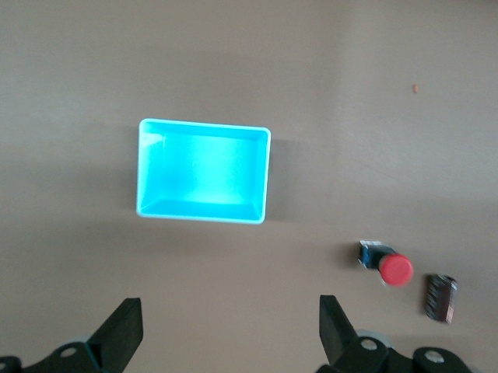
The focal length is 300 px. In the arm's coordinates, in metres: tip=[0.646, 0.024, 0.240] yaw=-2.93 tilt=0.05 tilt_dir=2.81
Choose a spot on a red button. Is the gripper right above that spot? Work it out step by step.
Red button: at (396, 270)
Spot straight below the gripper: (236, 214)
Offset right in the image ~ 0.189 m
Offset up in the image ~ -0.058 m
Image right, in the arm's axes = (cos(yaw), sin(yaw)) = (cos(-2.93), sin(-2.93)) = (-0.978, -0.210)
Image up, in the arm's axes = (-sin(yaw), cos(yaw)) = (0.210, -0.978)
Move = offset right * image right + offset up * image up = 0.189 * (-0.978, -0.210) + (-0.058) * (0.210, -0.978) = (-0.197, 0.017) m
New position = tip + move = (0.646, 0.024) + (-0.197, 0.017) = (0.449, 0.041) m
Distance to move = sqrt((-0.197)**2 + 0.017**2) = 0.198 m
Lined up (within 0.02 m)? 0.198 >= 0.02, so no
